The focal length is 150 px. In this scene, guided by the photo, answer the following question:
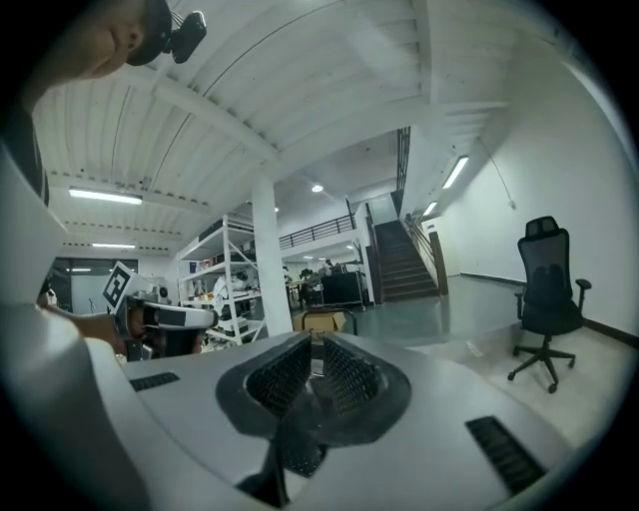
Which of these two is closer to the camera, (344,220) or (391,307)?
(391,307)

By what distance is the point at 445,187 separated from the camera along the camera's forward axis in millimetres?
2506

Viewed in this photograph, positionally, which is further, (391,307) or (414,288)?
(414,288)

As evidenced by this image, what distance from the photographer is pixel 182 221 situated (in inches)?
115.33

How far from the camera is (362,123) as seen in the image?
1377mm

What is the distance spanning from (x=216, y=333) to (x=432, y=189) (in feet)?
18.338

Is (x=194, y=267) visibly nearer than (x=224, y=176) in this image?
No

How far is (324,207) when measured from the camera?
833.0 cm

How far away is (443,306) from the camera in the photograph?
1920 millimetres

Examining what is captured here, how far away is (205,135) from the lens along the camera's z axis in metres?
1.238

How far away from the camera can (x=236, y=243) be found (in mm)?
2229

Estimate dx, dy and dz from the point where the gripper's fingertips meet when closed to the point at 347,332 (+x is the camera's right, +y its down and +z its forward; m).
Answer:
(0.461, 0.965, 1.829)

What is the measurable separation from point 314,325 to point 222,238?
172.3cm

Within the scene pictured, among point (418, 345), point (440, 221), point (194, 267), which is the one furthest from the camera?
point (194, 267)

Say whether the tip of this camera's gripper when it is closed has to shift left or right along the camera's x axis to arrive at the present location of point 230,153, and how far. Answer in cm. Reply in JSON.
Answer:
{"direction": "left", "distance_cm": 115.1}

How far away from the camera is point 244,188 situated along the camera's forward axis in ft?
7.360

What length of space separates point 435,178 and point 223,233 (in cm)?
443.5

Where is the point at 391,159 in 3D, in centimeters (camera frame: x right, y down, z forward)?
(360.2, -469.6, 586.0)

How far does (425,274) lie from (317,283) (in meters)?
2.768

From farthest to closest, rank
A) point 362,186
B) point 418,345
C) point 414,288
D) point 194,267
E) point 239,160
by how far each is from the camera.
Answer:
point 362,186
point 194,267
point 414,288
point 239,160
point 418,345

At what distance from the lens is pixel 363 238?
3483 mm

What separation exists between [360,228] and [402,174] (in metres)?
2.454

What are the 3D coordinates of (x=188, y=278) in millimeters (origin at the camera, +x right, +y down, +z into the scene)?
(-2174, 339, 2131)

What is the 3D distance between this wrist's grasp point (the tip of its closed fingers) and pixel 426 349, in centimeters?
169.4

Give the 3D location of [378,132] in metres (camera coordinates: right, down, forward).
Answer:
(0.751, -1.495, 1.385)

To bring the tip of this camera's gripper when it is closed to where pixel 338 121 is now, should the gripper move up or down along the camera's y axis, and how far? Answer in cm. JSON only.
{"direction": "up", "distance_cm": 173.7}

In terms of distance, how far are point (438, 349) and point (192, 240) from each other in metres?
5.491
